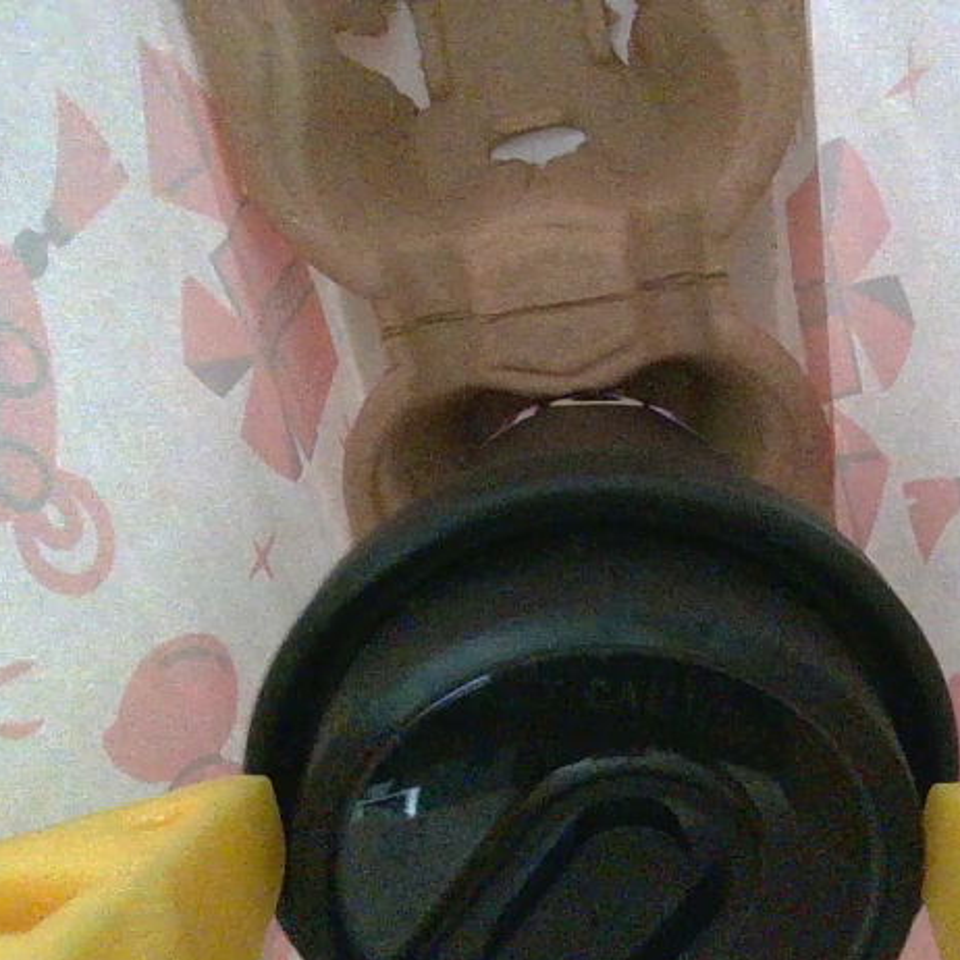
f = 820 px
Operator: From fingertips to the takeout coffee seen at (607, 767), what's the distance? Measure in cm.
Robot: 2.0
